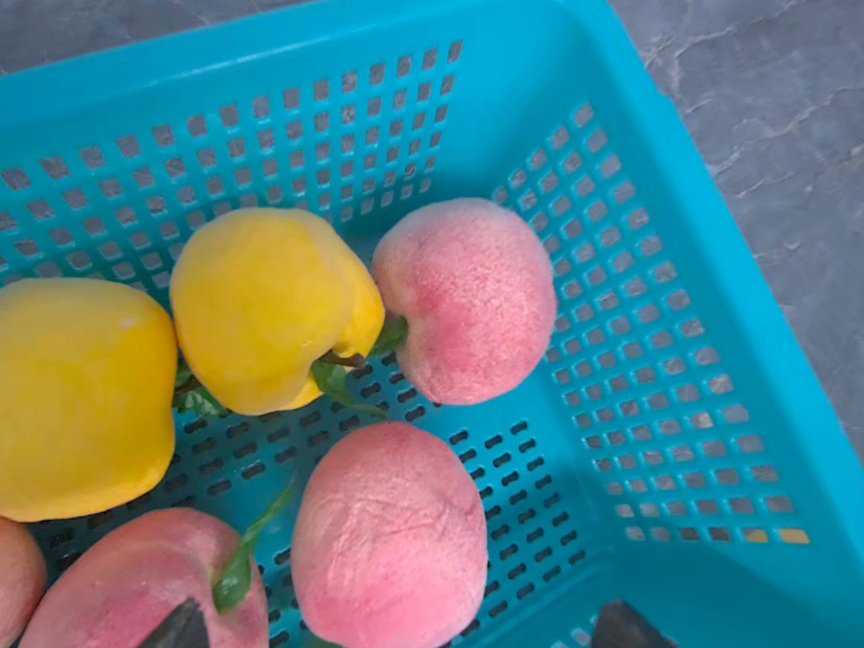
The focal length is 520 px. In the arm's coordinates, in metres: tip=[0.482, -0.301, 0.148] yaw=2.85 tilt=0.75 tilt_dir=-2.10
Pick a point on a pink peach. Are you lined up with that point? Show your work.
Pink peach: pixel (390, 521)
Spot straight below the gripper: (348, 561)
Error right in the image ≈ 0.012 m
Error up in the image ≈ 0.011 m
Image right, in the arm's axes = (cos(yaw), sin(yaw)) = (cos(2.85), sin(2.85)) = (-0.958, 0.287)
Image up, in the arm's axes = (-sin(yaw), cos(yaw)) = (-0.287, -0.958)
Move = error right × image right + error up × image up = 0.012 × (-0.958, 0.287) + 0.011 × (-0.287, -0.958) = (-0.015, -0.007) m
New position = tip + move = (0.482, -0.301) + (-0.015, -0.007) = (0.467, -0.308) m
Distance to move = √((-0.015)² + (-0.007)²) = 0.017 m
Lined up (within 0.02 m)? 0.017 < 0.02, so yes
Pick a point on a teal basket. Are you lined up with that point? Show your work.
Teal basket: pixel (667, 473)
Spot straight below the gripper: (348, 561)
Error right in the image ≈ 0.132 m
Error up in the image ≈ 0.025 m
Image right, in the arm's axes = (cos(yaw), sin(yaw)) = (cos(2.85), sin(2.85)) = (-0.958, 0.287)
Image up, in the arm's axes = (-sin(yaw), cos(yaw)) = (-0.287, -0.958)
Move = error right × image right + error up × image up = 0.132 × (-0.958, 0.287) + 0.025 × (-0.287, -0.958) = (-0.134, 0.014) m
New position = tip + move = (0.482, -0.301) + (-0.134, 0.014) = (0.348, -0.287) m
Distance to move = √((-0.134)² + 0.014²) = 0.135 m
Lined up (within 0.02 m)? 0.135 ≥ 0.02, so no
